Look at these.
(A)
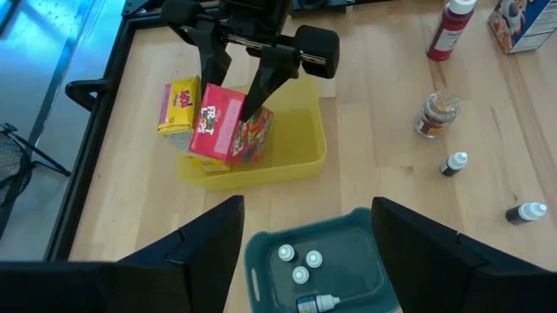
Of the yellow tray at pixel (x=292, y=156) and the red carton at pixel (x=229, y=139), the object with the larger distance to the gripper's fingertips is the yellow tray.
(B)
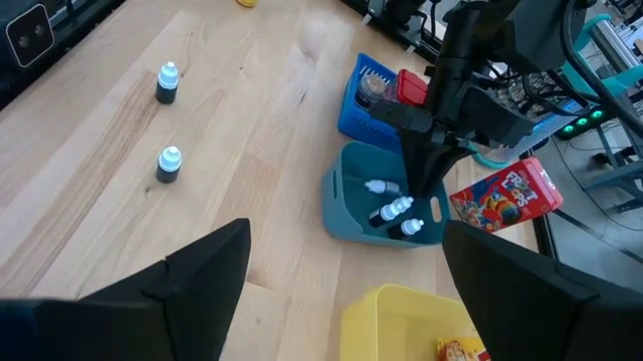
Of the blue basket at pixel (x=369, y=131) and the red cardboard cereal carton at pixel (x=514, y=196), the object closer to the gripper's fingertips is the blue basket.
